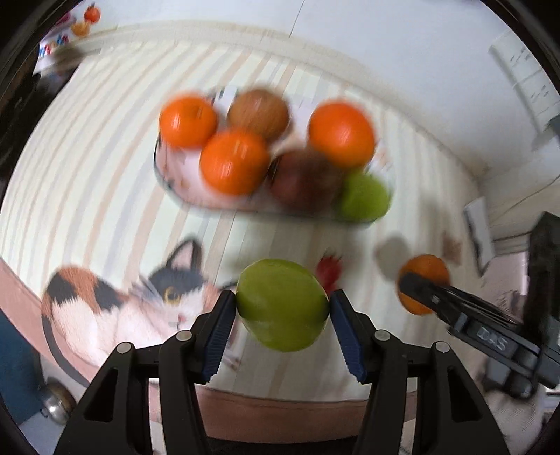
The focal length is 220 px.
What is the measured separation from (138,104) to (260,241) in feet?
0.848

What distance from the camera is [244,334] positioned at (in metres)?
0.200

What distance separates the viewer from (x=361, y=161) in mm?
194

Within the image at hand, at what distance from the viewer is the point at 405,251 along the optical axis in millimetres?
265

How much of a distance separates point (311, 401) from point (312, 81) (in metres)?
0.455

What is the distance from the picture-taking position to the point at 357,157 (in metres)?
0.191

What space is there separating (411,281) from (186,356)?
17.8 cm

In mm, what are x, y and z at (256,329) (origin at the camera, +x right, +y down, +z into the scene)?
(-13, 48, 104)

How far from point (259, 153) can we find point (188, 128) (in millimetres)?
70

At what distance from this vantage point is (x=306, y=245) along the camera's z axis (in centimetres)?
23.0

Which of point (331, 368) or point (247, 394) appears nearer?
point (247, 394)

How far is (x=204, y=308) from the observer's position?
0.638 feet

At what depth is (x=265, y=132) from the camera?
0.608 feet

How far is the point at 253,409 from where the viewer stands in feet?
0.604

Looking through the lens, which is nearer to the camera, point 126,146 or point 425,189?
point 126,146

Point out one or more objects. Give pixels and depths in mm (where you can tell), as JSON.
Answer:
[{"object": "green apple", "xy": [282, 303], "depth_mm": 102}, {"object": "worktop", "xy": [105, 147]}, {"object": "bowl", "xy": [175, 175], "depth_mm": 187}]

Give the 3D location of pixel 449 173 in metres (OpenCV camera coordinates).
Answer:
(0.353, -0.133, 0.334)

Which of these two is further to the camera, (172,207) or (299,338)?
(172,207)
